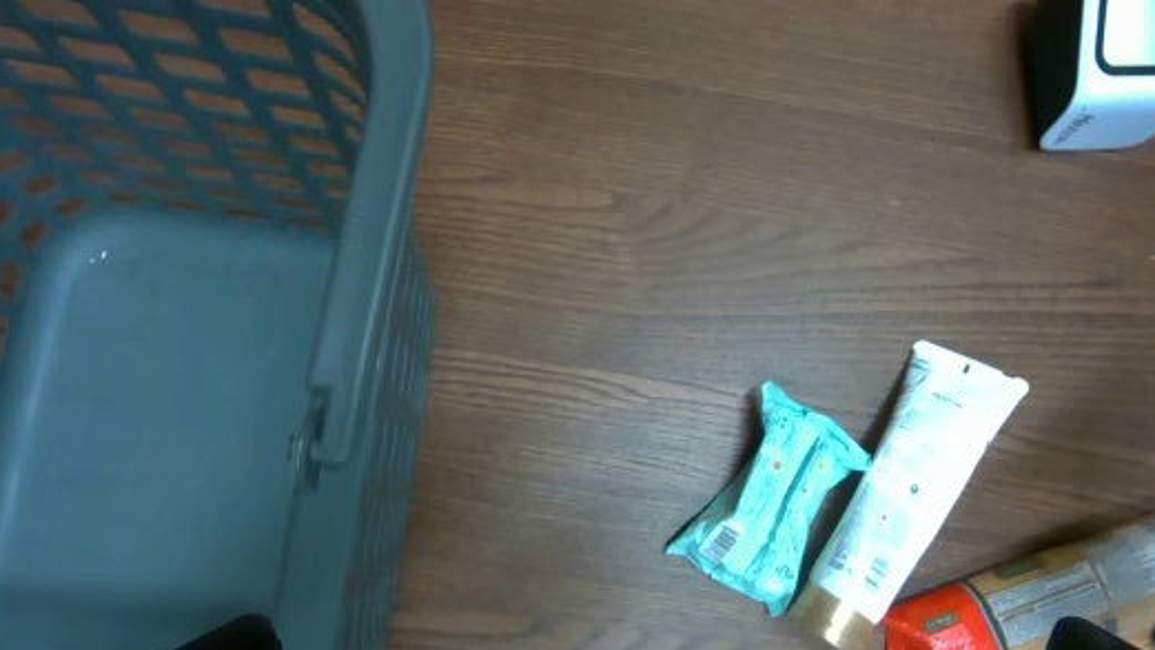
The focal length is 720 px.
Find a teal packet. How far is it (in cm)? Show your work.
Location: (743, 540)
Opposite edges: (723, 585), (822, 415)
Size in the image = √((822 − 723)² + (585 − 415)²) = 197 px
Actual size ≈ 12.3 cm
Depth = focal length × actual size / size in the image = 720 × 12.3 / 197 = 45.0 cm
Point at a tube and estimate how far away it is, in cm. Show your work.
Location: (961, 398)
Opposite edges: (840, 648), (973, 360)
Size in the image = √((973 − 840)² + (648 − 360)²) = 317 px
Actual size ≈ 20.5 cm
Depth = focal length × actual size / size in the image = 720 × 20.5 / 317 = 46.6 cm
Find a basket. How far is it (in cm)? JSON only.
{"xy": [187, 296], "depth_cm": 45.1}
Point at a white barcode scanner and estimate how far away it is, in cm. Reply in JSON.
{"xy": [1113, 47], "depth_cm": 46.9}
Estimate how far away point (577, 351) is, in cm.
47.6
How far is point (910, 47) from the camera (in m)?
0.53
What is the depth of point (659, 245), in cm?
49.2
